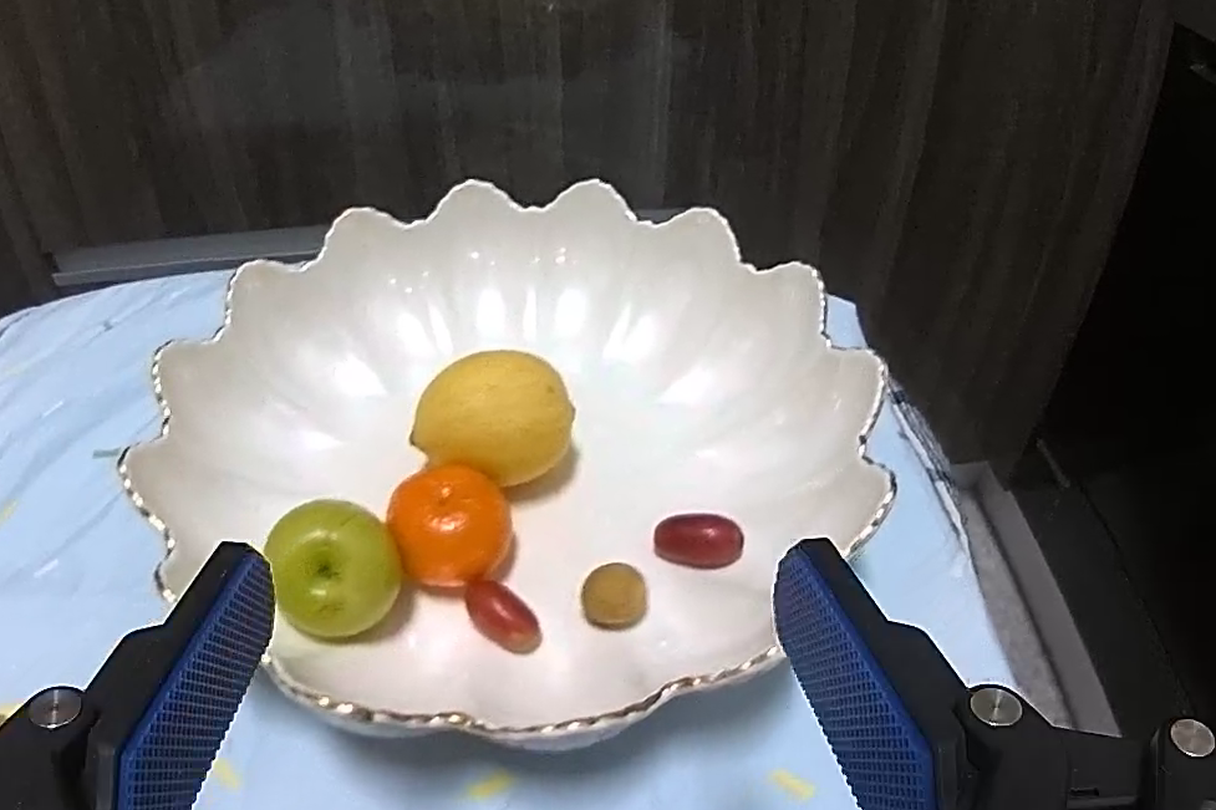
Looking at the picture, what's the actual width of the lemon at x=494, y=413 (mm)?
57

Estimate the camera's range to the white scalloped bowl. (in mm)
341

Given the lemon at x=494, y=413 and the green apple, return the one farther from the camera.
lemon

